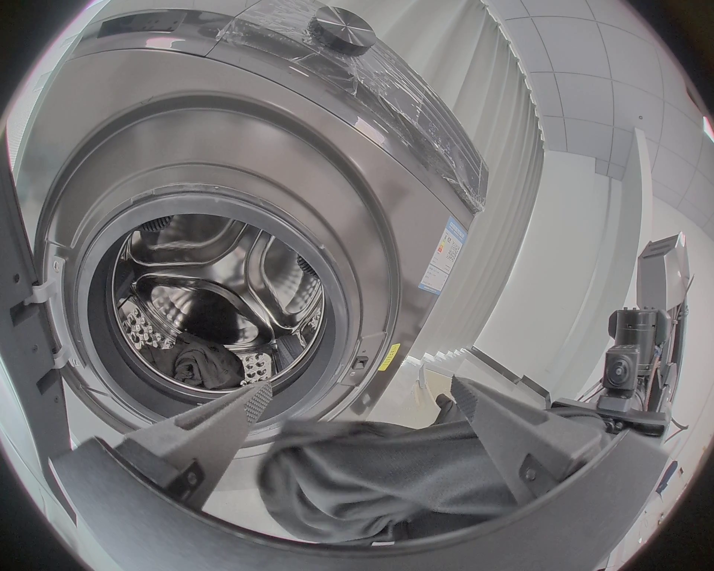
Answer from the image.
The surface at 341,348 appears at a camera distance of 238 millimetres.
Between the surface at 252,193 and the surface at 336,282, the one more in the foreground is the surface at 252,193.
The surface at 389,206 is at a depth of 185 millimetres.
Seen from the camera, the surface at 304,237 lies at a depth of 162 millimetres.
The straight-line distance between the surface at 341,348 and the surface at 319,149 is 217 millimetres.
